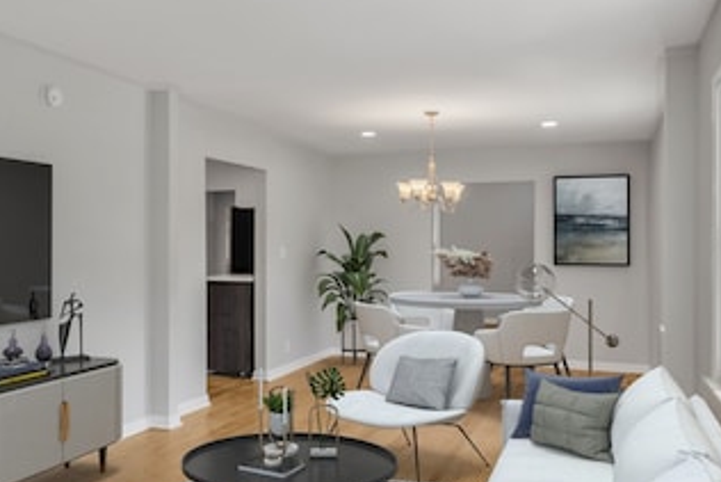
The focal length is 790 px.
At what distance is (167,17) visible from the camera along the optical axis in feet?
12.7

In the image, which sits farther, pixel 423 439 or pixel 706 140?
pixel 423 439

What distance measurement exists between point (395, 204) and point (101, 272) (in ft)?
15.7

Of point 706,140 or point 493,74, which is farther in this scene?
point 493,74

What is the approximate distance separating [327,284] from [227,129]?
9.18 ft

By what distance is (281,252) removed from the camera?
7.98 metres

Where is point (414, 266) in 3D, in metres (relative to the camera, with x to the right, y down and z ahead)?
(0.60, 0.29, 9.26)

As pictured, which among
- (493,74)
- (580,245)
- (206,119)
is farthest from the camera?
(580,245)

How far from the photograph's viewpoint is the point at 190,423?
18.6 feet

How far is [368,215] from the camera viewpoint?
937 cm

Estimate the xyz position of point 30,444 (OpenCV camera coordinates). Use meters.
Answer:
(-1.64, 1.01, 3.79)

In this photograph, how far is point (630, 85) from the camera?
578 cm

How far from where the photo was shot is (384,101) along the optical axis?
6.17 meters

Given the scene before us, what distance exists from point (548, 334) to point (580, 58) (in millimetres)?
2538

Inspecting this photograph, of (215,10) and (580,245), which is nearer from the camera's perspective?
(215,10)

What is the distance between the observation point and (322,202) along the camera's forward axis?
917cm

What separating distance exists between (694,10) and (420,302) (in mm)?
3437

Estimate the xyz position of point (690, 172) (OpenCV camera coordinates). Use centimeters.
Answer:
(184, -39, 462)

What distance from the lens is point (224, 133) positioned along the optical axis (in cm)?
662

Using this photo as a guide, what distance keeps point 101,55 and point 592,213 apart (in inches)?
226

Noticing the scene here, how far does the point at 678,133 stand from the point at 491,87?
57.7 inches

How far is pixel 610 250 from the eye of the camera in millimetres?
8611

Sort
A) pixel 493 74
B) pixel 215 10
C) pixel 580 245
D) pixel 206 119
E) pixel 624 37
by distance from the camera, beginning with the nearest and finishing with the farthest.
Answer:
pixel 215 10 → pixel 624 37 → pixel 493 74 → pixel 206 119 → pixel 580 245
